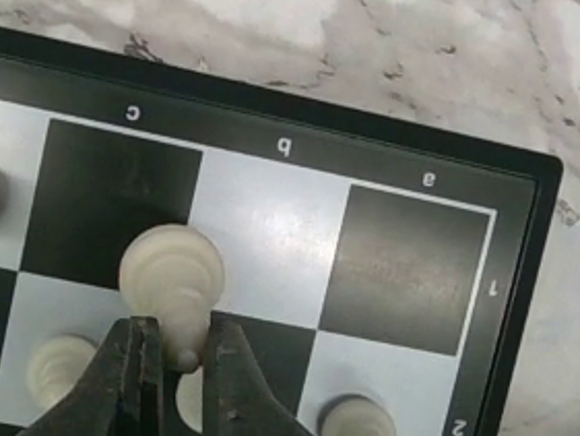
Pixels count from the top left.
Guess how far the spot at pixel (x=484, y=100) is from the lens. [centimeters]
21.1 cm
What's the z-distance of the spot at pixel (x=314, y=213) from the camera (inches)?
7.4 in
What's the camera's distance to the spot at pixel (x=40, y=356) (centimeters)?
18.0 cm
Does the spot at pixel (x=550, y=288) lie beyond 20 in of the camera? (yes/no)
no
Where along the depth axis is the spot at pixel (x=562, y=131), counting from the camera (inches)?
8.5 in
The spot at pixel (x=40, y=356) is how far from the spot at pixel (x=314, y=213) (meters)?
0.064 m
